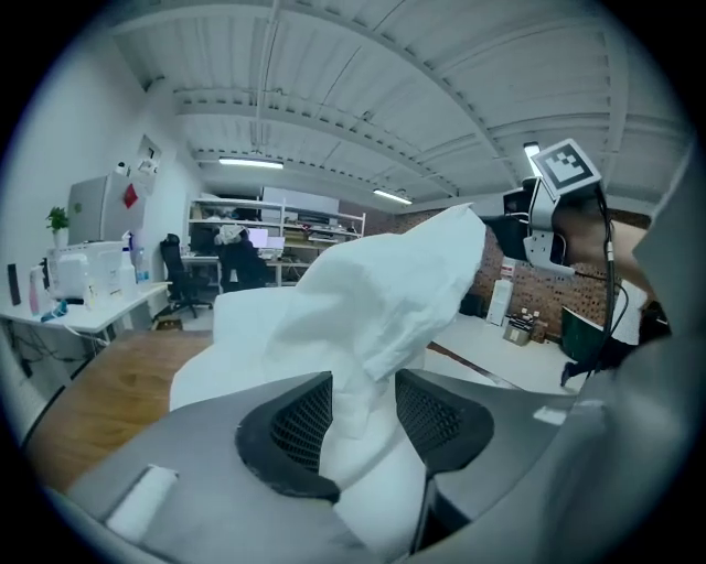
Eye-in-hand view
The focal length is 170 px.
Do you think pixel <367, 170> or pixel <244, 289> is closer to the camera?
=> pixel <244, 289>
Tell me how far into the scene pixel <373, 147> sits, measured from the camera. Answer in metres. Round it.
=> 2.2 metres
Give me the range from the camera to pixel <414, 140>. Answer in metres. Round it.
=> 2.0 metres
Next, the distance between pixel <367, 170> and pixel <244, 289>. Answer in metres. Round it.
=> 3.4 metres
